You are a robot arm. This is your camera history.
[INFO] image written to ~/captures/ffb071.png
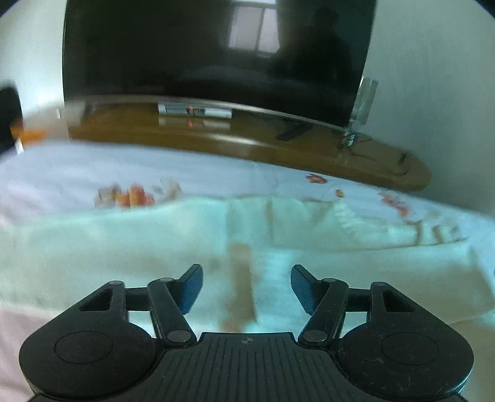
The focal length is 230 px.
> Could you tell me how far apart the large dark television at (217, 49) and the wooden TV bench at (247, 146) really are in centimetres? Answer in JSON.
{"result_cm": 33.8}
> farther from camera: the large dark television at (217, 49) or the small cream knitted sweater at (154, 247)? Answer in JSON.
{"result": "large dark television"}
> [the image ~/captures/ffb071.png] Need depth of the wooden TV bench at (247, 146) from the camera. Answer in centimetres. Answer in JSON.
{"result_cm": 63.9}
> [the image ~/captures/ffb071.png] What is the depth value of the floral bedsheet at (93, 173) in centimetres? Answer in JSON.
{"result_cm": 24.6}
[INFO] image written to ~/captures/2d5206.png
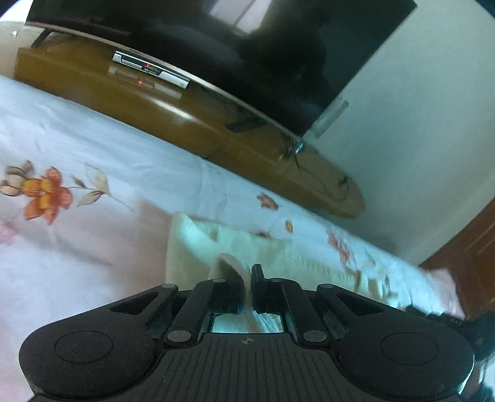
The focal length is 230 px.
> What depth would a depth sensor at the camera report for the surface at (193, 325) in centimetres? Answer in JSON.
{"result_cm": 6.4}
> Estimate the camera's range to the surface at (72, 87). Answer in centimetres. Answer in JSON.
{"result_cm": 41.3}
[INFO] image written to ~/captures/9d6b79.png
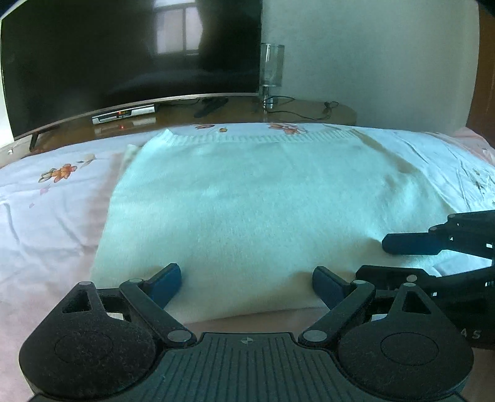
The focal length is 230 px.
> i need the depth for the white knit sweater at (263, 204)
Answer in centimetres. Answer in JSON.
{"result_cm": 19.9}
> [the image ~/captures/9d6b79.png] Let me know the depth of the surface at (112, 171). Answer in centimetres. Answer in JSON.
{"result_cm": 24.4}
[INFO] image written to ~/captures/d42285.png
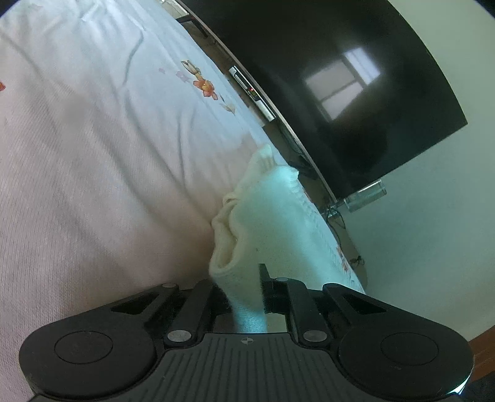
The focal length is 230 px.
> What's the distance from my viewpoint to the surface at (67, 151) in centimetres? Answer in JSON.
{"result_cm": 6.8}
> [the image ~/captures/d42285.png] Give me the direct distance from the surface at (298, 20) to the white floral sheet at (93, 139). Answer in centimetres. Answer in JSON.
{"result_cm": 87.6}
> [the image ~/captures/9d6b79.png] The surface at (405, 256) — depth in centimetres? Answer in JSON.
{"result_cm": 15.5}
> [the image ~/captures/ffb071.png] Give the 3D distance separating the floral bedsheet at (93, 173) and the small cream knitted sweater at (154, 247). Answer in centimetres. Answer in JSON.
{"result_cm": 16.0}
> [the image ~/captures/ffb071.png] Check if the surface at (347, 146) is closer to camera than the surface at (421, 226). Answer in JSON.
{"result": false}
